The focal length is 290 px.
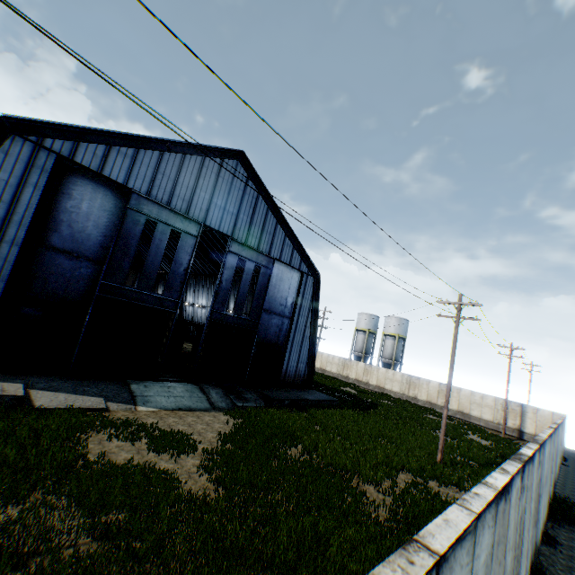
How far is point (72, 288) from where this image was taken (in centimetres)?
1523

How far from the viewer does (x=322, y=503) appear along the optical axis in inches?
367

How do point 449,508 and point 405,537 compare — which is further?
point 405,537

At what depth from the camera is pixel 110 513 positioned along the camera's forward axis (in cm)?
705

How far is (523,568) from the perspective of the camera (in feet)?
21.2

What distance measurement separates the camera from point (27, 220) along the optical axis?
1353 cm

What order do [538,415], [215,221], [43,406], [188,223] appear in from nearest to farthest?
[43,406] < [188,223] < [215,221] < [538,415]

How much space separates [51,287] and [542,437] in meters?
21.6

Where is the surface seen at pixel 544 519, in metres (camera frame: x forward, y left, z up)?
(11.07, -9.88, -8.94)

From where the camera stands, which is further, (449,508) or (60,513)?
(60,513)

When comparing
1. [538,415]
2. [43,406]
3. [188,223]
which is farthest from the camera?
[538,415]

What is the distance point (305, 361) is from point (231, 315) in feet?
33.0

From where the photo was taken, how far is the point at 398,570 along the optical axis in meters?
1.93

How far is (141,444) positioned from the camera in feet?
35.6

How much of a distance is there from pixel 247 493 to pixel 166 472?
8.89 feet

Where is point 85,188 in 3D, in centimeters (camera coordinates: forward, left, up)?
(1545, 1084, 534)

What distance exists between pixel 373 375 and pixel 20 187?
145ft

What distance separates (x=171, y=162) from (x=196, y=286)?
99.1ft

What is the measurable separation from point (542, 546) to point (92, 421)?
56.6ft

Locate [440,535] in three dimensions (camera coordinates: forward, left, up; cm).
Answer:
(244, -130, -211)

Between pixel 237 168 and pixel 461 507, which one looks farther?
pixel 237 168

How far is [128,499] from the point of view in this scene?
730 cm

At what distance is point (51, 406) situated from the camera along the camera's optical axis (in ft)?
38.8
